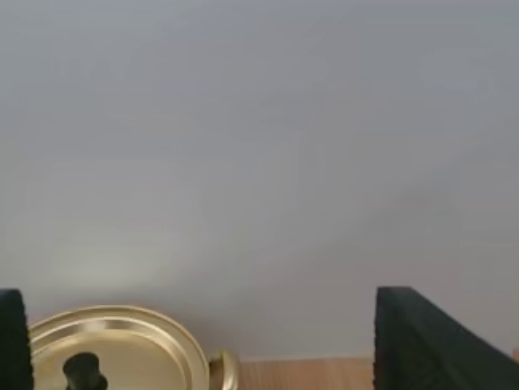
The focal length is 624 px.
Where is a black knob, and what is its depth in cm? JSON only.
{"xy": [83, 376], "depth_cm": 40.1}
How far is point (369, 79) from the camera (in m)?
0.416
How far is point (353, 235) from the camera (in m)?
0.478
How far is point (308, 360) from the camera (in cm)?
53.7
